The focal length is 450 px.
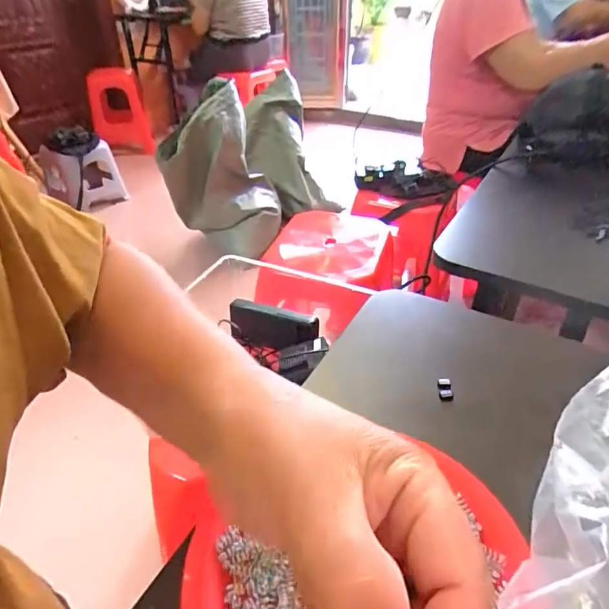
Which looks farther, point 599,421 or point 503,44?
point 503,44

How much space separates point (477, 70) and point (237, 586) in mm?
1416

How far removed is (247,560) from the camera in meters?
0.226

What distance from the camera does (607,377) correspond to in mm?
316

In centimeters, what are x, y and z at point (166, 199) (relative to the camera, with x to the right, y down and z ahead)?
(-65.0, -49.5, 211.7)

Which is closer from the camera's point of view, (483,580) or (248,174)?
(483,580)

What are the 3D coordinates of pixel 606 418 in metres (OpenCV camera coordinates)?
(0.196, 0.074, 0.293)

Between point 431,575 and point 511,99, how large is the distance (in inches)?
60.43

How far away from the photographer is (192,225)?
201.9 cm

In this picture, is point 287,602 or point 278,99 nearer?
point 287,602

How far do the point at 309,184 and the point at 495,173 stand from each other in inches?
60.46

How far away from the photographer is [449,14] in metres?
1.136

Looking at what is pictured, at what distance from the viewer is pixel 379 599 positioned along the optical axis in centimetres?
11.3

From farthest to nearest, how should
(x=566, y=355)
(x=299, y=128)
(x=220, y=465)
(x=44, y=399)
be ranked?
(x=299, y=128) → (x=44, y=399) → (x=566, y=355) → (x=220, y=465)

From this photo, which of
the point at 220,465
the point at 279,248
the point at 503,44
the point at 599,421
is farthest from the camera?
the point at 503,44

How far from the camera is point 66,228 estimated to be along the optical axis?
25.1cm

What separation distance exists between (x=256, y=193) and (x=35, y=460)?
4.988ft

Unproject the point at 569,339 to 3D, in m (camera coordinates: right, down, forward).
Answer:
(0.227, 0.030, 0.387)

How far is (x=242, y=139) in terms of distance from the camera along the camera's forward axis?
174.5 centimetres

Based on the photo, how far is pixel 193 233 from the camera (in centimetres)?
200.9

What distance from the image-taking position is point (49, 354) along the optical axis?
0.770ft

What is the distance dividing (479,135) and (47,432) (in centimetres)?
140.8

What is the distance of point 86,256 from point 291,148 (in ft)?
5.960
